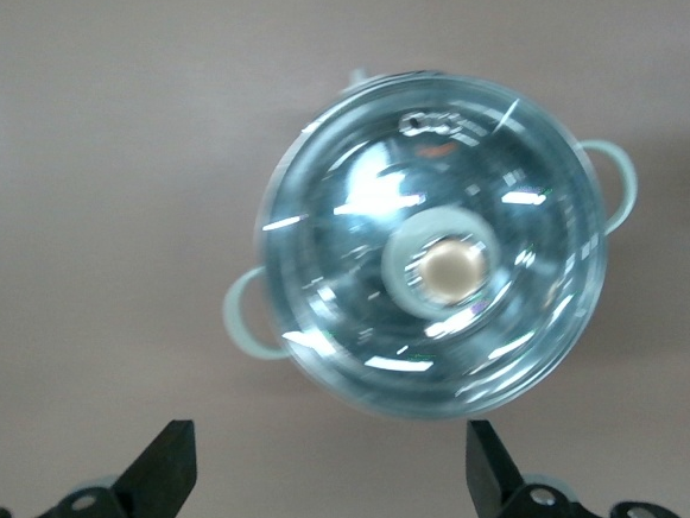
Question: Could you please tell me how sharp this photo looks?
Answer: Slightly blurry

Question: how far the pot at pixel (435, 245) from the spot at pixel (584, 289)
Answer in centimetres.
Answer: 14.6

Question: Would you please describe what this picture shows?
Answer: A pot with pale handles and a shiny clear lid sits on a plain surface, seen from above, with two black gripper fingers at the bottom edge.

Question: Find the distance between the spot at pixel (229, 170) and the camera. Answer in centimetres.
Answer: 43.9

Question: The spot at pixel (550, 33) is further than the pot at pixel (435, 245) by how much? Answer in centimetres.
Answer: 15.1

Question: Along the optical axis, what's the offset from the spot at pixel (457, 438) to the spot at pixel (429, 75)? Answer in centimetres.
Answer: -17.6

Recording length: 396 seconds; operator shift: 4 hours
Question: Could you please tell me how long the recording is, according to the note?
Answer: The recording is 396 seconds long.

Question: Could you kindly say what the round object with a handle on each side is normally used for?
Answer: It is normally used for cooking food.

